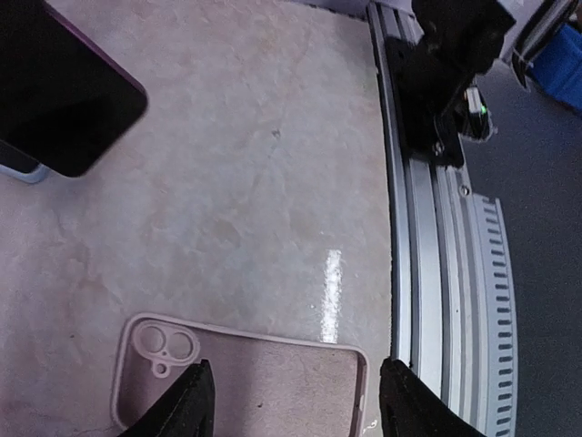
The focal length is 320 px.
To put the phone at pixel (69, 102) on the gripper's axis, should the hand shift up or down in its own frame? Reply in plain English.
In the gripper's frame, the vertical direction toward the phone at pixel (69, 102) is up.

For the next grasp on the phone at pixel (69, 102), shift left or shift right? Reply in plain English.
Aligning the TCP with the phone at pixel (69, 102) requires a shift to the left.

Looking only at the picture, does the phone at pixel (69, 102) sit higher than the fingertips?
Yes.

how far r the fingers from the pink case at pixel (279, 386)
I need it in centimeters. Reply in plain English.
The pink case at pixel (279, 386) is located 10.0 cm from the end effector's fingertips.

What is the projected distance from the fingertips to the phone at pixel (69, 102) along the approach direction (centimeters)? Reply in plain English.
Counting only the direction the gripper points, the phone at pixel (69, 102) is ahead of the jaw tips by 7.1 cm.

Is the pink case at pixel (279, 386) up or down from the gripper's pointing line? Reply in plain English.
In the end effector's frame, pointing straight at the pink case at pixel (279, 386) requires the gripper to move down.

